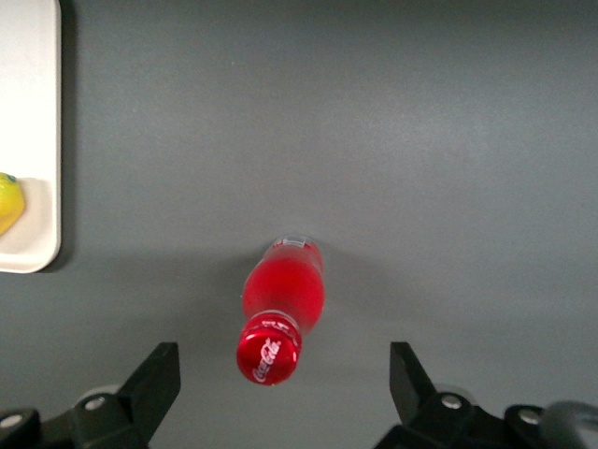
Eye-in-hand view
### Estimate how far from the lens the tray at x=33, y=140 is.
324 millimeters

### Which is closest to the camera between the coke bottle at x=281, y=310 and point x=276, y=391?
The coke bottle at x=281, y=310

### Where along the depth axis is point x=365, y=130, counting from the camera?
321 millimeters

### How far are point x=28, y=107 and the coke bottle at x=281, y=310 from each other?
315 millimeters

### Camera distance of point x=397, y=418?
353 millimeters

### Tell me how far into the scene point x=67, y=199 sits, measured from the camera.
331 millimeters

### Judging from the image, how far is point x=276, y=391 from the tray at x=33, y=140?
325 millimeters

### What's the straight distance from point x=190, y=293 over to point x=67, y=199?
142 millimeters

